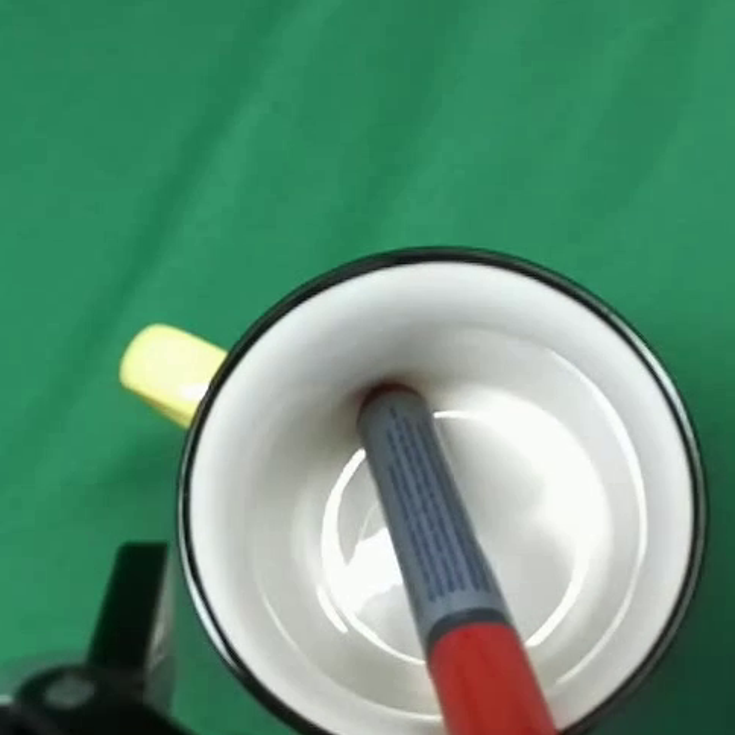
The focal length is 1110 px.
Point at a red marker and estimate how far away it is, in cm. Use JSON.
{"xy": [500, 709], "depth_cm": 16.8}
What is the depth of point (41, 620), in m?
0.306
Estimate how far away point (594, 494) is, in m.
0.218
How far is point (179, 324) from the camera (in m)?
0.312
